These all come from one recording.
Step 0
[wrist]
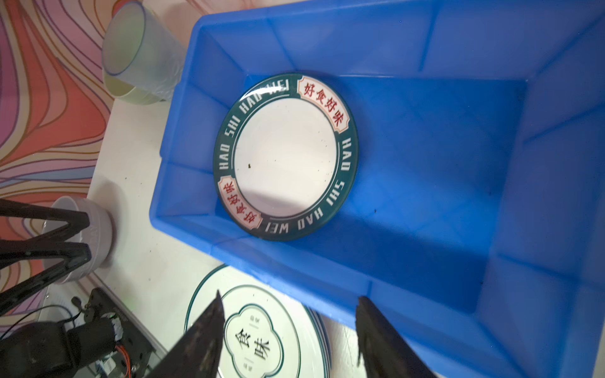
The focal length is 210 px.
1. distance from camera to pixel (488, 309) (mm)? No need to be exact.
187 millimeters
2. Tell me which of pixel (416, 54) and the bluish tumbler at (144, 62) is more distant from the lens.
the bluish tumbler at (144, 62)
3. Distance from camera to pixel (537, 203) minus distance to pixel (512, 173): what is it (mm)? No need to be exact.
-33 millimeters
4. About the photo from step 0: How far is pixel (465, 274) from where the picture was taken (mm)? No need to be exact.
203 millimeters
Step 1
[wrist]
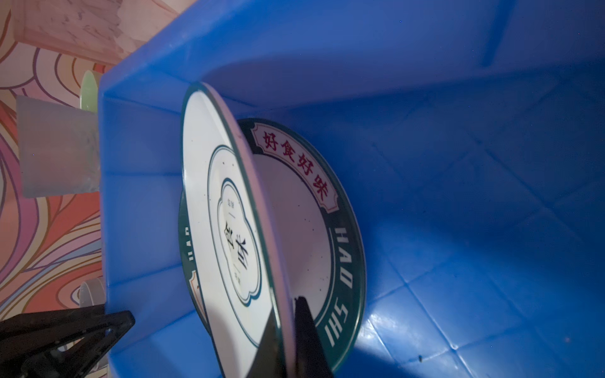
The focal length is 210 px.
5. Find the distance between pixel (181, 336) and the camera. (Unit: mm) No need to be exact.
217 millimeters
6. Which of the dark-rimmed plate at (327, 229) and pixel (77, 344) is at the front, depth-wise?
the dark-rimmed plate at (327, 229)
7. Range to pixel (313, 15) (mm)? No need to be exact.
69 millimeters
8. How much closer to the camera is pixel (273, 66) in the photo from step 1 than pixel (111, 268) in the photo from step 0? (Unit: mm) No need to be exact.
335 millimeters
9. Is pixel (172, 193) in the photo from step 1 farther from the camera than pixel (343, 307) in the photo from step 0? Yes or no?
yes
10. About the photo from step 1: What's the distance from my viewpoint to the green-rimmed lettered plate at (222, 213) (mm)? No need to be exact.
159 millimeters
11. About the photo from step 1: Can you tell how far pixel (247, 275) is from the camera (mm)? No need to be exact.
146 millimeters
